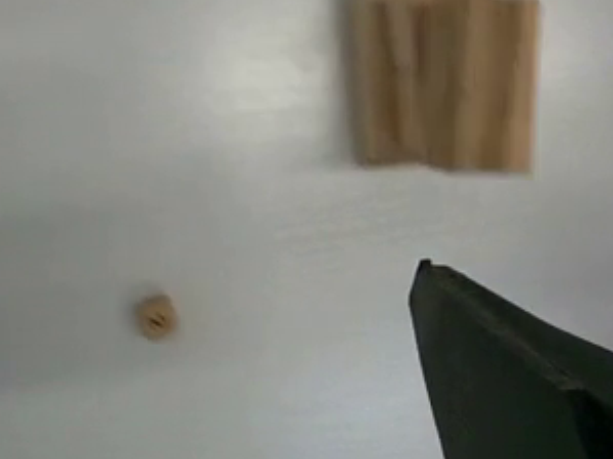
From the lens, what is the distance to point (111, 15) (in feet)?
1.056

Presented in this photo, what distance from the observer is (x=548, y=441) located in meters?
0.093

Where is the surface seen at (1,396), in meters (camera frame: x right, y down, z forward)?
(-0.132, 0.072, 0.340)

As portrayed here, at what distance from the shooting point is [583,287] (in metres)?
0.382

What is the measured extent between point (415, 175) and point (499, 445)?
10.07 inches

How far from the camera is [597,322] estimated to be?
1.268 ft

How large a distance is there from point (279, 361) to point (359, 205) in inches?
3.05

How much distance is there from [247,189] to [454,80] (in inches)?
4.08

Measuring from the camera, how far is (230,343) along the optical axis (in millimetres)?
355

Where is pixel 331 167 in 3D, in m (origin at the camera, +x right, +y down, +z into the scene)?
(0.010, -0.027, 0.351)

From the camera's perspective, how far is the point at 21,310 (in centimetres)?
33.5

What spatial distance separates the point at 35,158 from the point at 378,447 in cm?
20.0

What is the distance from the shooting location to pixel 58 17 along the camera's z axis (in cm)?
31.8

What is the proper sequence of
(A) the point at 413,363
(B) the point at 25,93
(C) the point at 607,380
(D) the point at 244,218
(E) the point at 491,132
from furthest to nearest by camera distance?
1. (A) the point at 413,363
2. (D) the point at 244,218
3. (B) the point at 25,93
4. (E) the point at 491,132
5. (C) the point at 607,380

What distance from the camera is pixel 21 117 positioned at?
1.056ft

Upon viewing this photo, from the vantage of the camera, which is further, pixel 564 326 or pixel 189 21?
pixel 564 326

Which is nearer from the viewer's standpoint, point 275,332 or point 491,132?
point 491,132

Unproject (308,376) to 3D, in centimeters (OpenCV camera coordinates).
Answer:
(0.0, 6.5, 36.5)

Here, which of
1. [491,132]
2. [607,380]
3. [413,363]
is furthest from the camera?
[413,363]

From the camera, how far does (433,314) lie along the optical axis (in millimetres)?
139

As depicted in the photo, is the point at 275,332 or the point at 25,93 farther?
the point at 275,332

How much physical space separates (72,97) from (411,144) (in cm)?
13.9
